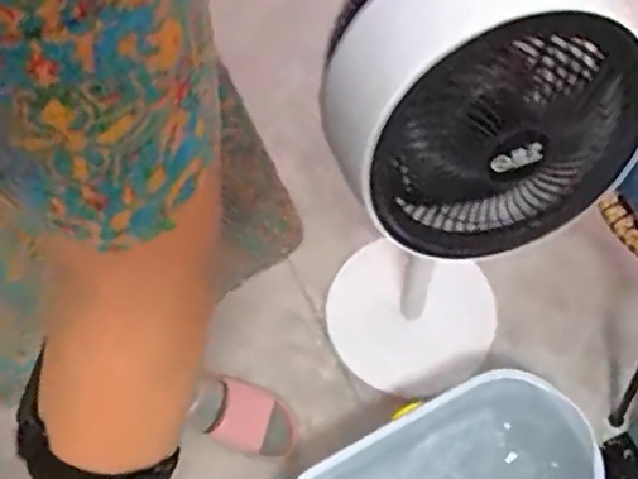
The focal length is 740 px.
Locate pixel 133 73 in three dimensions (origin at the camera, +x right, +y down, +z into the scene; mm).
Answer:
(-57, -50, 241)

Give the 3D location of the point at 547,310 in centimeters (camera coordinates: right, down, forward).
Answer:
(39.4, 12.4, 124.0)

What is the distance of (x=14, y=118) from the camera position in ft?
0.797

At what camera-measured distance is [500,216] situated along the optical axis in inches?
24.10

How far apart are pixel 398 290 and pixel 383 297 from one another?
29mm

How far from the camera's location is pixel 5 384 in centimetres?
78.9

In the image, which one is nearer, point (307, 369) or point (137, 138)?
point (137, 138)

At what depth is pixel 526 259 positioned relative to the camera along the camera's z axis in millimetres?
1239

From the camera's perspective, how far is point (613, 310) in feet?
4.171

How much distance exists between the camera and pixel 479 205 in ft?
1.985

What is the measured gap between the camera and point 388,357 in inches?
47.87

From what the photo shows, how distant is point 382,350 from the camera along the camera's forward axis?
1221 mm

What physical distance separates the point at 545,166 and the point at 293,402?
0.744 meters

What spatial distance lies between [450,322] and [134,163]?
0.991 metres

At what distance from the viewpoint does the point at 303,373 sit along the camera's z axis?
1.234 metres

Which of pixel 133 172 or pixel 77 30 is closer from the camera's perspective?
pixel 77 30

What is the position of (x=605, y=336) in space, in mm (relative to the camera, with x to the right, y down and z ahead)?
(503, 172, 1253)

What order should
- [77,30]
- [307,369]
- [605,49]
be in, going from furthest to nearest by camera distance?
[307,369] > [605,49] > [77,30]

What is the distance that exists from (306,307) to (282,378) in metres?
0.128

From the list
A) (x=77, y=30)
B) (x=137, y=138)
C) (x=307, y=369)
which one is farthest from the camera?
(x=307, y=369)

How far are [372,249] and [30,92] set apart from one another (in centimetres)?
105.6

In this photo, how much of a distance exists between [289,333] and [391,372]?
0.186 m
